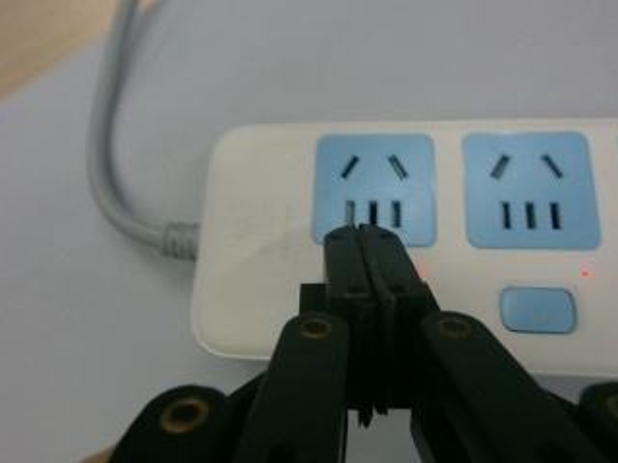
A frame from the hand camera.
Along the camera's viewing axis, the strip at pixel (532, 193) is 113 millimeters out.
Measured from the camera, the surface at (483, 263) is 110 millimeters away.
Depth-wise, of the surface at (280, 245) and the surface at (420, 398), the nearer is the surface at (420, 398).
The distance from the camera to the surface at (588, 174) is 112 millimeters.
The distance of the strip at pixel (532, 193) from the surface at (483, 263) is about 24 millimeters.
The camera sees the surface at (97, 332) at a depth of 154 millimeters.
